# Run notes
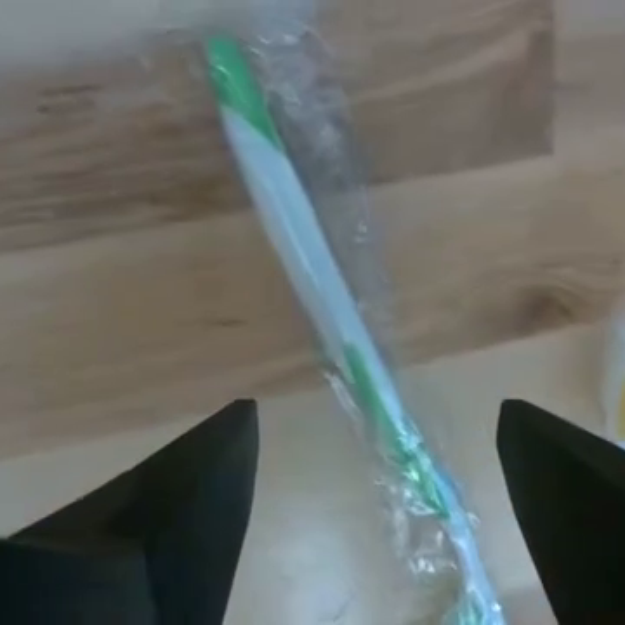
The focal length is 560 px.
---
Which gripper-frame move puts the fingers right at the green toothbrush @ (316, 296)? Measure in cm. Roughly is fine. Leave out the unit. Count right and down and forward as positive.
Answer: (-1, -2, 2)
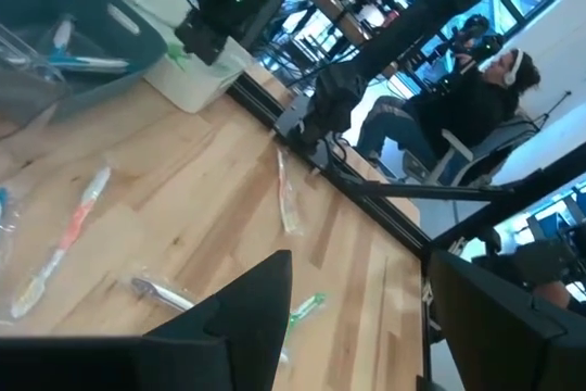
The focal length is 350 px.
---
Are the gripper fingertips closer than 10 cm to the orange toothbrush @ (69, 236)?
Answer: no
